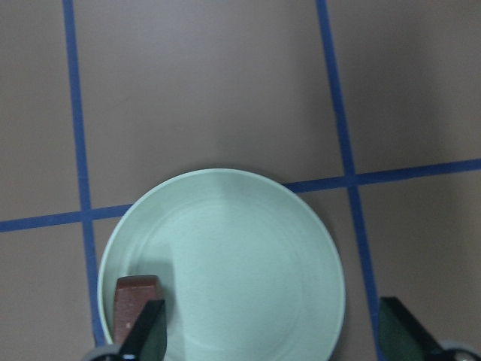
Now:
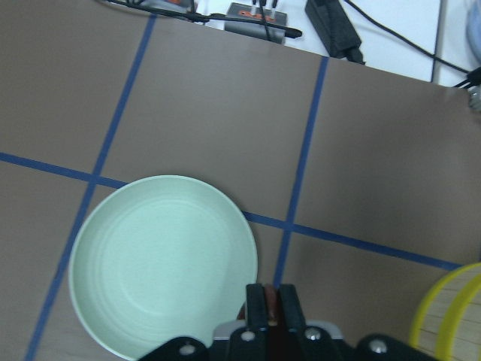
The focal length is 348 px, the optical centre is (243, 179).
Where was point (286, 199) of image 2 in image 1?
[335, 147]
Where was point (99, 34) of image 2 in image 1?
[11, 27]
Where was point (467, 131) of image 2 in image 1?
out of view
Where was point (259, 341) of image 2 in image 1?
on the gripper
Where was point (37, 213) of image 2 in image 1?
[39, 283]
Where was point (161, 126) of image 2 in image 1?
[141, 116]
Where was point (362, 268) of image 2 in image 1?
[463, 196]
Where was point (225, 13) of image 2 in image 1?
out of view
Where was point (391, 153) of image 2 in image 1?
[449, 33]
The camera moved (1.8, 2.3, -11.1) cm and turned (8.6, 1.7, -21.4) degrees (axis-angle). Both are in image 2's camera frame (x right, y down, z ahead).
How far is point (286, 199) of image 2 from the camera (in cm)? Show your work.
In image 1: (335, 147)
Lens distortion: small
With the camera's turn undone = (335, 147) rotated by (-8.6, -1.7, 21.4) degrees = (320, 232)
Disparity in x = 320 - 286 = 34 px
Pixels from centre = 320 - 243 = 77 px
Depth = (focal length * move right - pixels from centre * move ahead) / disparity = (348 * 1.8 - 77 * (-11.1)) / 34 = (626.4 - (-854.7)) / 34 = 1481.1 / 34 = 43.6 cm
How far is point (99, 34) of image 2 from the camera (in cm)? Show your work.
In image 1: (11, 27)
Lens distortion: small
With the camera's turn undone = (11, 27) rotated by (-8.6, -1.7, 21.4) degrees = (72, 12)
Disparity in x = 72 - 99 = -27 px
Pixels from centre = 72 - 243 = -171 px
Depth = (focal length * move right - pixels from centre * move ahead) / disparity = (348 * 1.8 - (-171) * (-11.1)) / (-27) = (626.4 - 1898.1) / (-27) = -1271.7 / (-27) = 47.1 cm
